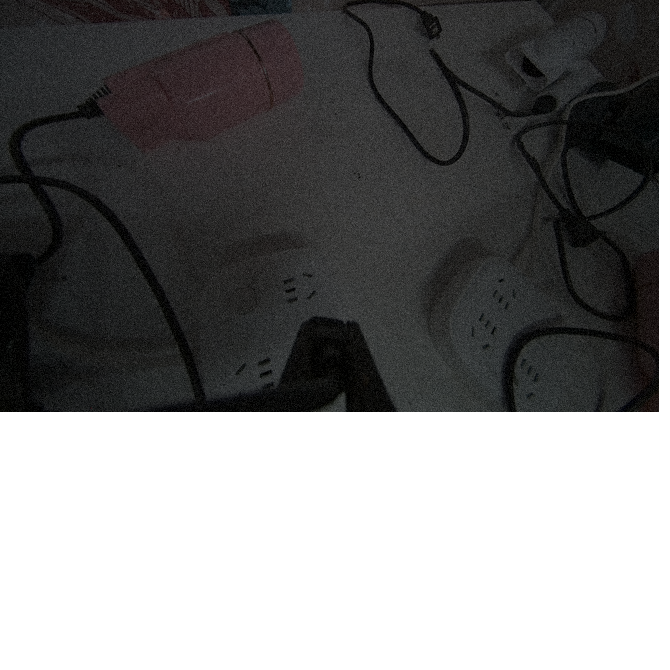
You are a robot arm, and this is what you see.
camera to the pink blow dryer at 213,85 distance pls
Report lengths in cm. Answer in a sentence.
From the look of it, the pink blow dryer at 213,85 is 18.6 cm from the camera.

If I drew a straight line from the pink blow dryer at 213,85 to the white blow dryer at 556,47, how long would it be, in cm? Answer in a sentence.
The vector from the pink blow dryer at 213,85 to the white blow dryer at 556,47 has a length of 43.3 cm.

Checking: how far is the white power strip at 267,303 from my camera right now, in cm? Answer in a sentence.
Along the camera's viewing axis, the white power strip at 267,303 is 16.1 cm out.

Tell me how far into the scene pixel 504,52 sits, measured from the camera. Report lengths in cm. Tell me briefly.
The range from the camera to pixel 504,52 is 38.5 cm.

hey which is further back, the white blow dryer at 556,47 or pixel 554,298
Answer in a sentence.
Between the white blow dryer at 556,47 and pixel 554,298, the greater distance from the camera belongs to the white blow dryer at 556,47.

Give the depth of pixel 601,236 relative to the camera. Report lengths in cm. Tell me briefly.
The picture puts pixel 601,236 at a depth of 24.7 cm.

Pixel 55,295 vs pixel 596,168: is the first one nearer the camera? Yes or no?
Yes.

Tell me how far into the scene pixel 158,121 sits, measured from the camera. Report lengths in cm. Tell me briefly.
From the lens, pixel 158,121 is about 17.8 cm away.

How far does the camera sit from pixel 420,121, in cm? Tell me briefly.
From the lens, pixel 420,121 is about 29.3 cm away.

